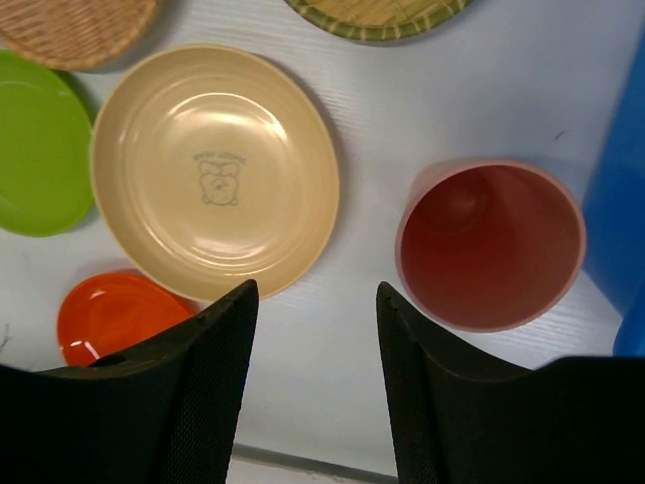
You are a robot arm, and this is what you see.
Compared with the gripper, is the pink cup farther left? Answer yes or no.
no
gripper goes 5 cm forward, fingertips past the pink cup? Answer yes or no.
no
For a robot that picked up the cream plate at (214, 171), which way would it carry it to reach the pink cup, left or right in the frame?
right
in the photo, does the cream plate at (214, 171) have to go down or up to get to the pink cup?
down
